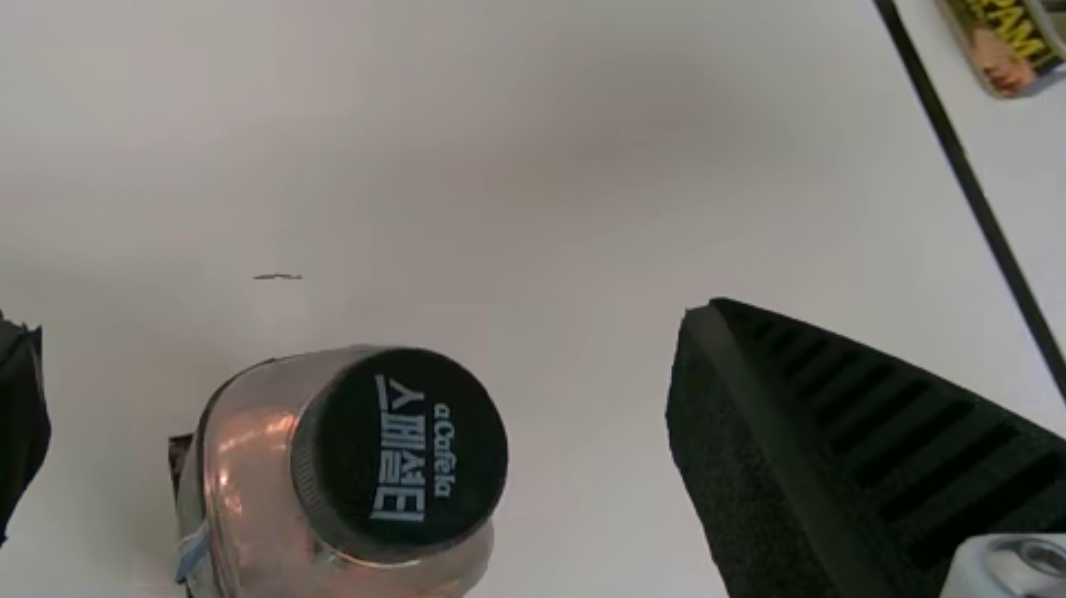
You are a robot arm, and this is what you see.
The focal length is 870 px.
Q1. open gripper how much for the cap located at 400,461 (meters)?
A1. It measures about 0.04 meters.

